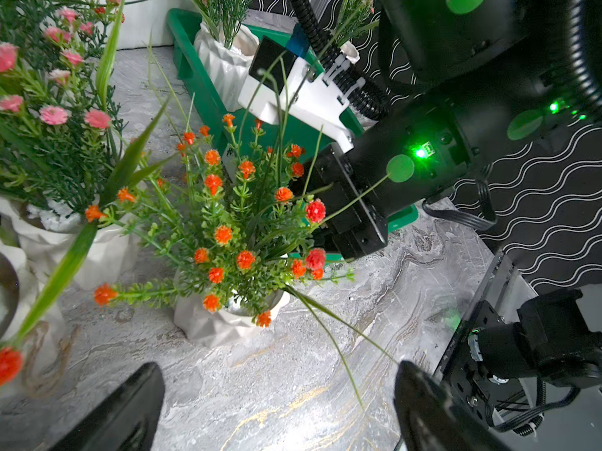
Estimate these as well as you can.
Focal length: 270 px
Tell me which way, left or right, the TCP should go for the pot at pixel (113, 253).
left
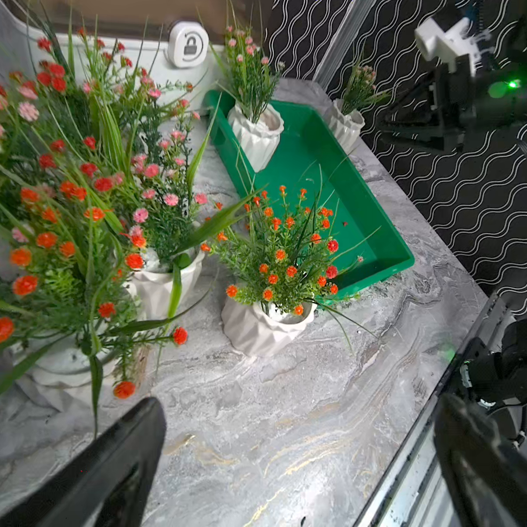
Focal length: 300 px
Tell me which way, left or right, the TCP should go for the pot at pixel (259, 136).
left
